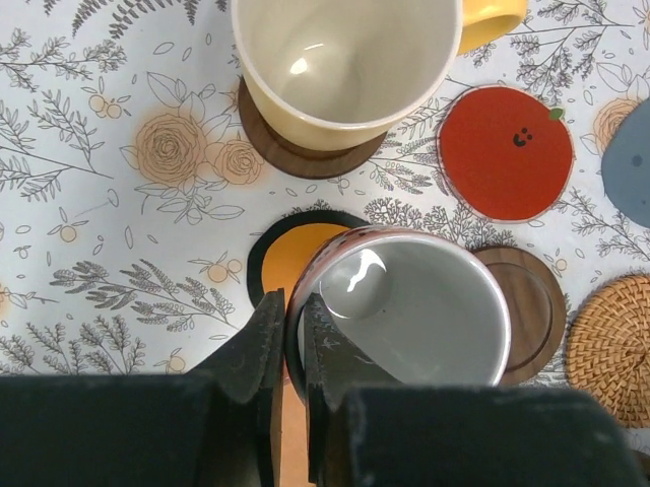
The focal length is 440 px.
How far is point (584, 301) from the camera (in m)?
0.277
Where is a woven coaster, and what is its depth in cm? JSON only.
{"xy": [641, 344], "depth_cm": 27.6}
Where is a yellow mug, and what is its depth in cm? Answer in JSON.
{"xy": [347, 60], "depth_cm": 25.0}
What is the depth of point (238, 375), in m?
0.078
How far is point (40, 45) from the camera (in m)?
0.245
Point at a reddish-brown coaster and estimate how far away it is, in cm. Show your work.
Position in the image: (506, 147)
Endpoints: (442, 125), (565, 182)
Size in the image = sqrt((565 - 442)**2 + (182 - 125)**2) = 136 px
Actual size ~ 8.6 cm
Depth = focal length * actual size / size in the image = 440 * 8.6 / 136 = 27.8 cm
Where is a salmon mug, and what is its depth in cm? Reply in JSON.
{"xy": [410, 291], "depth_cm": 17.0}
